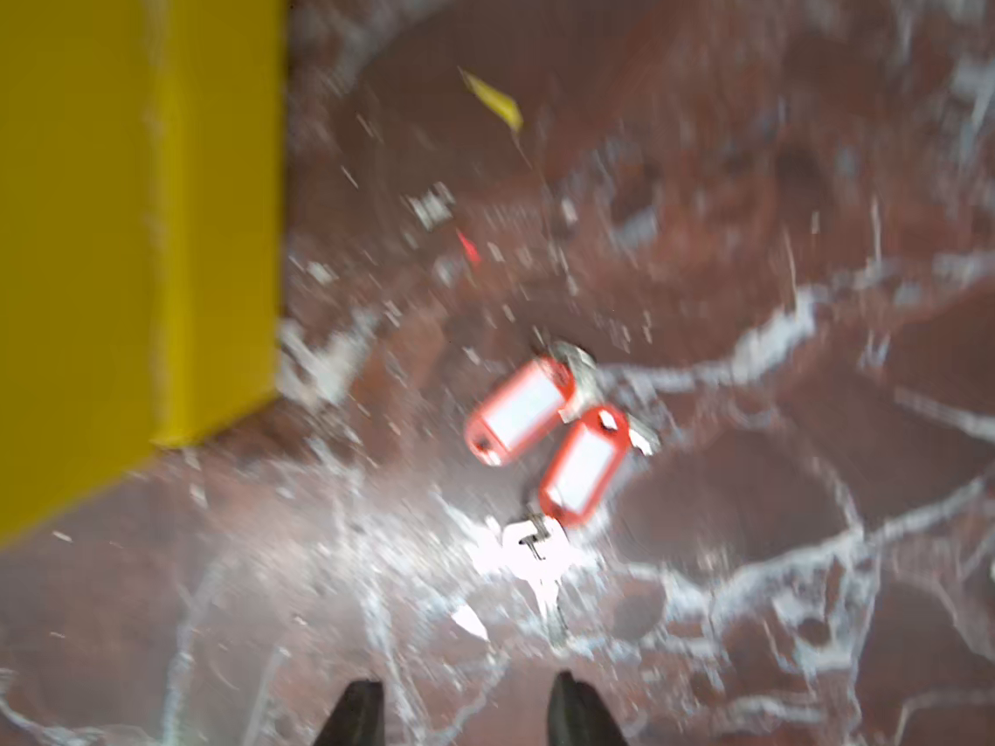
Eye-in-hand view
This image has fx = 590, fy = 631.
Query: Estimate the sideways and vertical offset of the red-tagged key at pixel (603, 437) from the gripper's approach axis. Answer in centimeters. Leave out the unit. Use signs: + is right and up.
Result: 5, -4
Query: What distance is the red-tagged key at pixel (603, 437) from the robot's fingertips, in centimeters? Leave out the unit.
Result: 14
